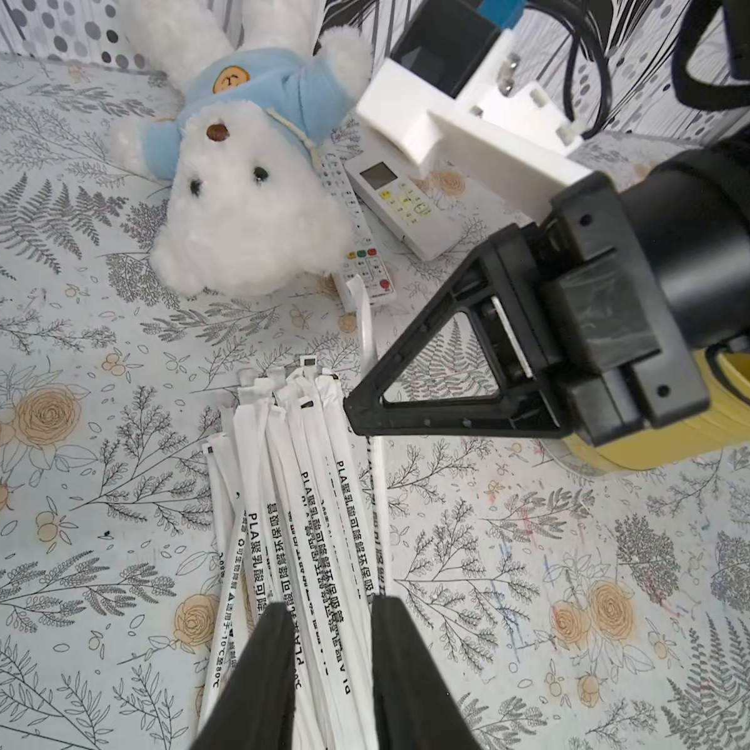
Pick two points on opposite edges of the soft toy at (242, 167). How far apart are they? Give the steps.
Real size ≈ 18.4 cm
Opposite edges: (242, 45), (242, 295)
Size in the image = 295 − 45 = 250 px
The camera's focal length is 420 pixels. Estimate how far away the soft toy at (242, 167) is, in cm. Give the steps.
Distance = focal length × real size ÷ size in the image = 420 × 18.4 ÷ 250 = 30.9 cm
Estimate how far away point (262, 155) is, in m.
0.29
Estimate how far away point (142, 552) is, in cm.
26.4
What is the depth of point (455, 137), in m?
0.15
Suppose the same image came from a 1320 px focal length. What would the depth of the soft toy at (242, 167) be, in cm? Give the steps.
Distance = focal length × real size ÷ size in the image = 1320 × 18.4 ÷ 250 = 97.2 cm
